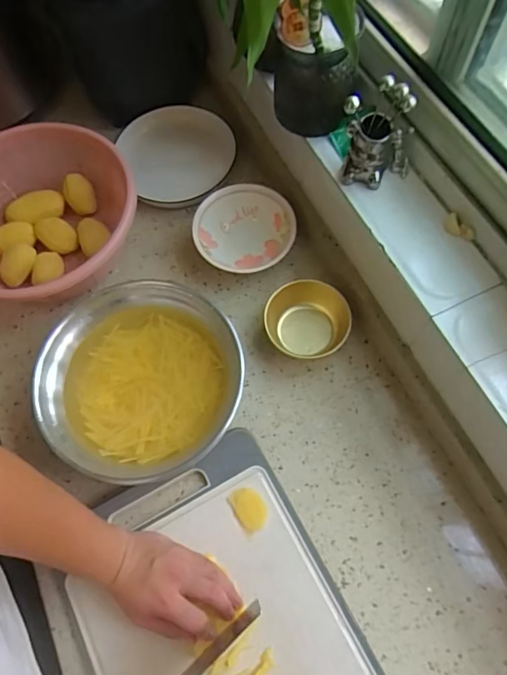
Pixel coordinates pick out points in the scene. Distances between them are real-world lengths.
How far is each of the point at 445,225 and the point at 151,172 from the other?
0.502 m

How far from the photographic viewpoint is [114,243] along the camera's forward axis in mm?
615

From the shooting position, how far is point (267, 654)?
0.519 m

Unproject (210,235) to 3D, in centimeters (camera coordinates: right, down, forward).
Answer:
(-6.6, -15.7, 71.6)

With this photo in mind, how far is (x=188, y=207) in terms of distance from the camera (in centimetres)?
76.1

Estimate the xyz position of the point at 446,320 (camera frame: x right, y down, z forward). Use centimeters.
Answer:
(21.6, -1.9, 52.3)

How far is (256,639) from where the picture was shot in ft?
1.723

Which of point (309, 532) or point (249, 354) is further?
point (249, 354)

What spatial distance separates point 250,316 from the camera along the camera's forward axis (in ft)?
2.271

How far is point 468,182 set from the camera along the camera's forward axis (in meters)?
0.528

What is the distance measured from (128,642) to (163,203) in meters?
0.599

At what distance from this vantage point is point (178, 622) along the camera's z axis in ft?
1.586

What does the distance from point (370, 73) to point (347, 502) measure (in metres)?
0.565

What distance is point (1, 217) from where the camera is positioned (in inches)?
29.21

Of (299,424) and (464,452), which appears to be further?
(299,424)

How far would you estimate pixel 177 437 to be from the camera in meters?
0.593

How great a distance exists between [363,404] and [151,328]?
30.9cm

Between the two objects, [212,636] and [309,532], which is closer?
[212,636]

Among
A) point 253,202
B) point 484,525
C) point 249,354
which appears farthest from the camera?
point 253,202

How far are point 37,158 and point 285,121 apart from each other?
38.3 cm

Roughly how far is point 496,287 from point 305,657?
463 millimetres

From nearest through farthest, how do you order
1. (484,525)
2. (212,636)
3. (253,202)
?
1. (212,636)
2. (484,525)
3. (253,202)

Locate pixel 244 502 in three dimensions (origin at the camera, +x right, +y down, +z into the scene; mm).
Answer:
(-11, 206, 582)
